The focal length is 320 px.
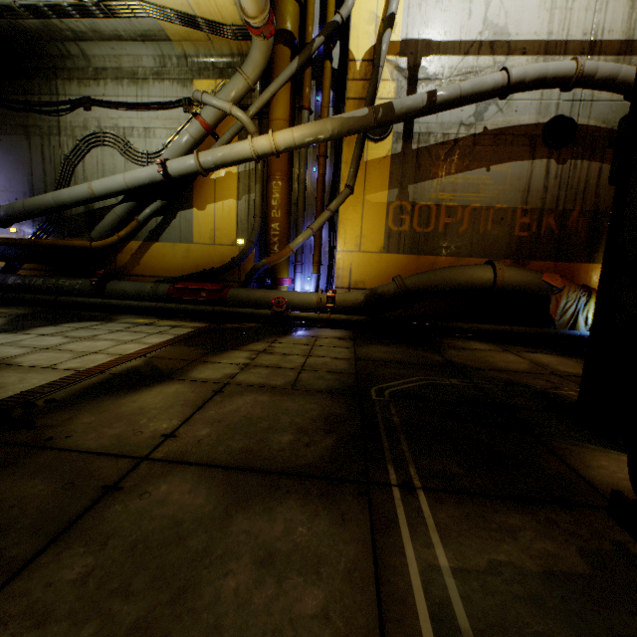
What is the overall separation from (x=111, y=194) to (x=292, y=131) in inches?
199

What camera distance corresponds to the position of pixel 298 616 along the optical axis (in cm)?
122

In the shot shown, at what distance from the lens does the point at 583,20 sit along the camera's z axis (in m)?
7.89

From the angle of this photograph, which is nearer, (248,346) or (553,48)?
(248,346)

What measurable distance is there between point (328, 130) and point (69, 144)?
26.0ft

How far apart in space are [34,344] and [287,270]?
19.6ft

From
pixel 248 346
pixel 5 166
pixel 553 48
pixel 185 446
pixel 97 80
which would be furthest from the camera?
pixel 5 166

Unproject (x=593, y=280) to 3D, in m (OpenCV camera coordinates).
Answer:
(7.49, -1.04, 8.67)

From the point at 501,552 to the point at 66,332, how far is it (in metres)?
6.84

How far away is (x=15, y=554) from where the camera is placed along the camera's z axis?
1408 mm

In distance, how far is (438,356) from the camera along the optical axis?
545 centimetres

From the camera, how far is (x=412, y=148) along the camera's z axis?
8.64 meters

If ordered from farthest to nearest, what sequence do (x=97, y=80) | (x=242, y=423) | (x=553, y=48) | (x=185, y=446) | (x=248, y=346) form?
(x=97, y=80) > (x=553, y=48) > (x=248, y=346) > (x=242, y=423) > (x=185, y=446)

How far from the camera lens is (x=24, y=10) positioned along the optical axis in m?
7.52

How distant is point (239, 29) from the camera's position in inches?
305

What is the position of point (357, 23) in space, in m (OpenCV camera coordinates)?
(1.03, -7.73, 8.34)

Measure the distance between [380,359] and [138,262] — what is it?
8.38 meters

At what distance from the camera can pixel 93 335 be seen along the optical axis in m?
5.56

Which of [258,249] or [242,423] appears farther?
[258,249]

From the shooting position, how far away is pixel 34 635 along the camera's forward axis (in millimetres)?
1111

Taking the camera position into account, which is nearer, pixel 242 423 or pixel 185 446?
pixel 185 446

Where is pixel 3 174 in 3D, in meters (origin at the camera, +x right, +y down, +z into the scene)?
(-9.68, -4.42, 9.79)

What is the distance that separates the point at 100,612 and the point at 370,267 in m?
8.69
